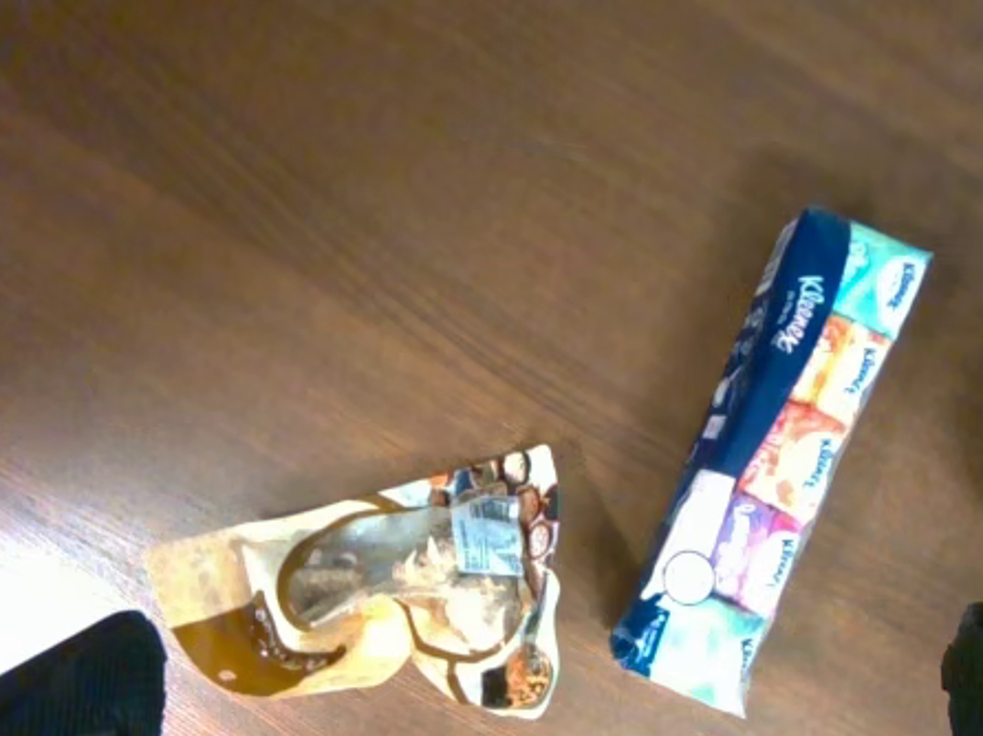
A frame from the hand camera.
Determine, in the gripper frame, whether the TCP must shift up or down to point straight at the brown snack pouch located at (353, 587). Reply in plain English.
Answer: You'd move down.
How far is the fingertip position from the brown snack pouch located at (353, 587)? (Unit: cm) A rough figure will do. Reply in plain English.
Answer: 31cm in a straight line.
